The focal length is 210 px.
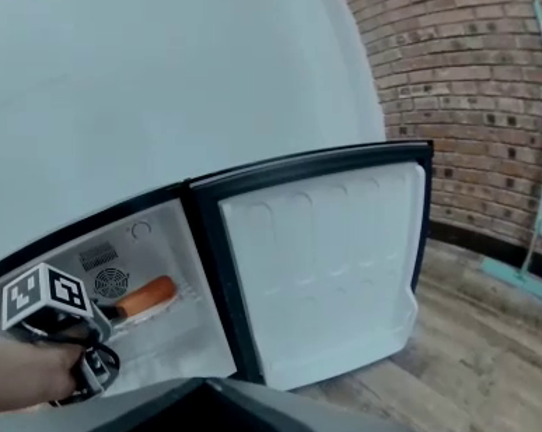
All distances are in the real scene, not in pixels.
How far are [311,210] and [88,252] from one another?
47.4cm

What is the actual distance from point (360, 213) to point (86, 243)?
54.8 centimetres

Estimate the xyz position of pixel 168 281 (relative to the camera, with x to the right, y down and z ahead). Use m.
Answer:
(-0.202, 0.128, 0.373)

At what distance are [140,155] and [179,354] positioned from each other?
0.568 metres

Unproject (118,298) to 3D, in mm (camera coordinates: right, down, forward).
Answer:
(-371, 193, 401)

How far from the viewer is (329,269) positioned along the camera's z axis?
1.135 feet

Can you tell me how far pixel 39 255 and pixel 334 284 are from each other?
45.4 centimetres

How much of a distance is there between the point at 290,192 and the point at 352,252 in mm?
150

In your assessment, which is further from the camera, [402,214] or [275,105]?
[275,105]

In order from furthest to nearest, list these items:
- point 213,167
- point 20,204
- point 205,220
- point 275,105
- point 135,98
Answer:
point 275,105
point 213,167
point 135,98
point 20,204
point 205,220

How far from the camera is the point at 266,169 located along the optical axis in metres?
0.274

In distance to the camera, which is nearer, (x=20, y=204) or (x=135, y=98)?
(x=20, y=204)

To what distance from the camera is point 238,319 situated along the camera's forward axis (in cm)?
31.1

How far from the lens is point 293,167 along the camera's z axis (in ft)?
0.933

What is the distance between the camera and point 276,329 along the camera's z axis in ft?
1.111

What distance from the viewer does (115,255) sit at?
1.317 ft

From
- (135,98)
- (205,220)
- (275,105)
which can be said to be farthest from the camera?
(275,105)

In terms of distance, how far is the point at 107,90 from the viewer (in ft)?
1.539

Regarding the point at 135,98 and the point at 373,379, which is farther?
the point at 135,98

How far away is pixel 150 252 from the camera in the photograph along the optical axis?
45.5 centimetres

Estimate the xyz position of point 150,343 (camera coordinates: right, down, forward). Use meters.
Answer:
(-0.281, 0.303, 0.388)

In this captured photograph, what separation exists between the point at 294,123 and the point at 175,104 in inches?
19.54

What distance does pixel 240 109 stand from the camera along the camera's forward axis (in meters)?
0.753
